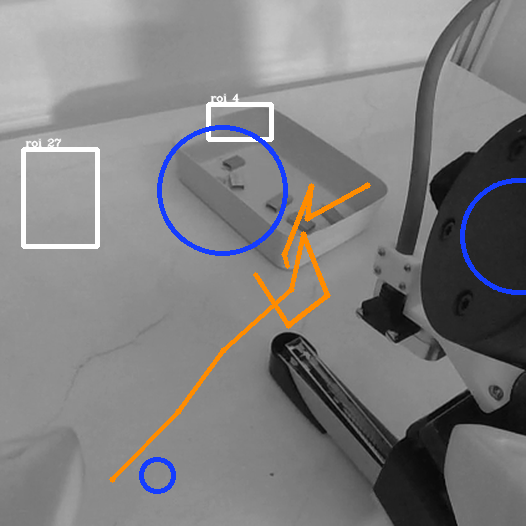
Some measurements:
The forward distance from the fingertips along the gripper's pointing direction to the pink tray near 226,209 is 33.9 centimetres.
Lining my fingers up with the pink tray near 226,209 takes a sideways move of 3.0 centimetres to the left.
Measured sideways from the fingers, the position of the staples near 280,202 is 1.8 centimetres to the right.
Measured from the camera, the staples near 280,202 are 46.6 centimetres away.
